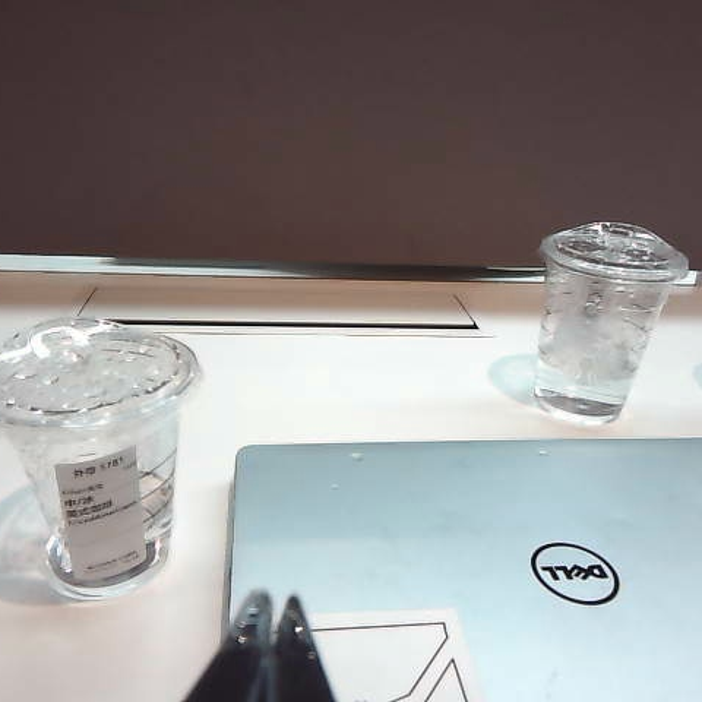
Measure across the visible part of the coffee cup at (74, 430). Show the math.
Actual span ≈ 12.0 cm
Opposite edges: (50, 569), (94, 320)
Span in pixels = √((94 − 50)² + (569 − 320)²) = 253 px
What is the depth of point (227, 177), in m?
0.686
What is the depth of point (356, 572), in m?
0.313
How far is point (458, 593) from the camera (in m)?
0.305
